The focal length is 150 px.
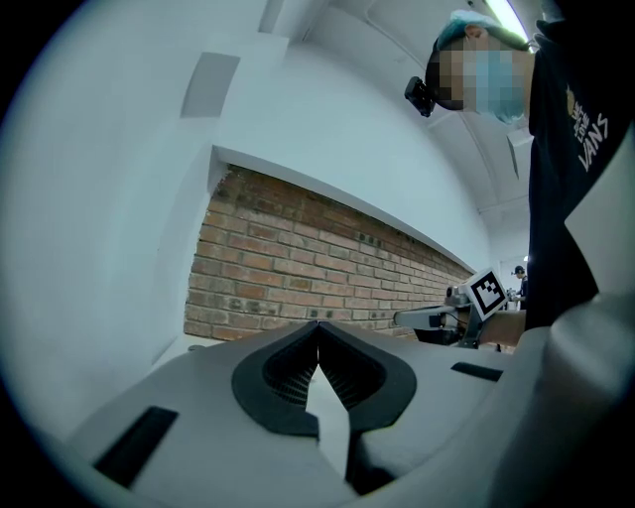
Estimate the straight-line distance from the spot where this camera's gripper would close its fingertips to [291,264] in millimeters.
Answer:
522

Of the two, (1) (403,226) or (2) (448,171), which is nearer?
(1) (403,226)

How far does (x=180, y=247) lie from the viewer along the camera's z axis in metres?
0.37

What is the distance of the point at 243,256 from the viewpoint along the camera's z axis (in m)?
0.54

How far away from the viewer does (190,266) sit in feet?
1.46

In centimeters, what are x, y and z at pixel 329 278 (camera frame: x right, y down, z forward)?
(5.9, 12.7, 68.8)

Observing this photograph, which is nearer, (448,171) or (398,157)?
(398,157)

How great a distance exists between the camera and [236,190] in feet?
1.82

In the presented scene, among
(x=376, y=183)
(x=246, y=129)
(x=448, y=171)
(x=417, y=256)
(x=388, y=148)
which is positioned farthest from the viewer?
(x=448, y=171)

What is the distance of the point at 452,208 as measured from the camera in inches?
47.38

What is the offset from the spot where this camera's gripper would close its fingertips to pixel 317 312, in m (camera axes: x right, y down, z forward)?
(-0.009, 0.218, 0.529)

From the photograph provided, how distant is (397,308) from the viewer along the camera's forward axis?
0.87 metres

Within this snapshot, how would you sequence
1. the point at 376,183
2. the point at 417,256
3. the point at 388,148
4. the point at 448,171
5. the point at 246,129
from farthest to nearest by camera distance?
1. the point at 448,171
2. the point at 417,256
3. the point at 388,148
4. the point at 376,183
5. the point at 246,129

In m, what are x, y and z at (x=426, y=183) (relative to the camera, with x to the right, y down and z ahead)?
(0.846, -0.529, 0.963)

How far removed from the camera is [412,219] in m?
0.79

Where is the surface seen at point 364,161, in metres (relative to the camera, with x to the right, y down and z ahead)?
(0.237, -0.451, 0.672)

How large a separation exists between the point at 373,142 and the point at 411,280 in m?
0.94

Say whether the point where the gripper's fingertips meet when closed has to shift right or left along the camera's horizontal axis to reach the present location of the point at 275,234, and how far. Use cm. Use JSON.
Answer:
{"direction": "left", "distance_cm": 18.1}

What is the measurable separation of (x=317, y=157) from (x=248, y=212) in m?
0.36

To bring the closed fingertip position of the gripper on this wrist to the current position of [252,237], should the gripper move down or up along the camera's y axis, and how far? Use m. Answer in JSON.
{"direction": "up", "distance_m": 0.106}

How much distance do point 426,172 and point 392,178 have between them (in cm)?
58.1

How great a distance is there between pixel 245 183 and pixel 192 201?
0.24 metres

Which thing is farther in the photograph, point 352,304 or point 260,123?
point 352,304

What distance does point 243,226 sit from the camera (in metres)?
0.56

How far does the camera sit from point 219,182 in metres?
0.53

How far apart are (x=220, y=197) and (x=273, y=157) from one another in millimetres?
265

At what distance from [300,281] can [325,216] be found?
329mm
